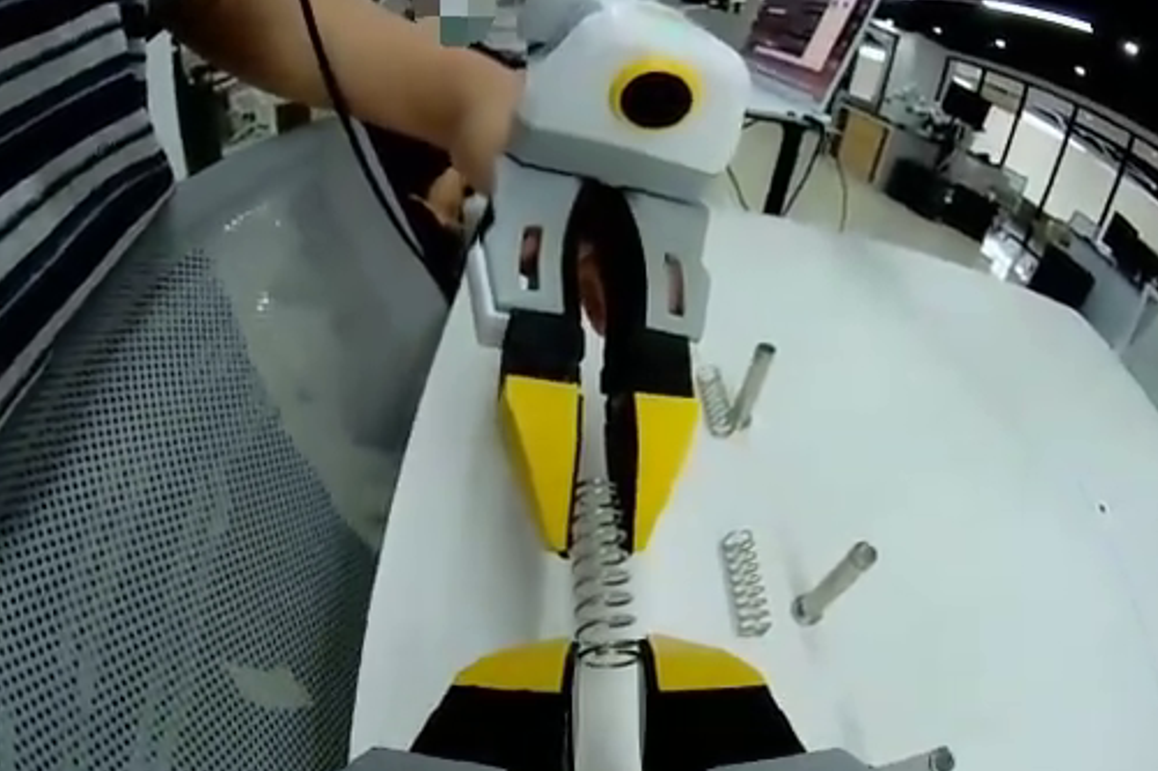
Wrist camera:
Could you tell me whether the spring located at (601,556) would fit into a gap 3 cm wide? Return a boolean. True
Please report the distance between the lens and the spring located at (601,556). The depth of the spring located at (601,556) is 13 cm.
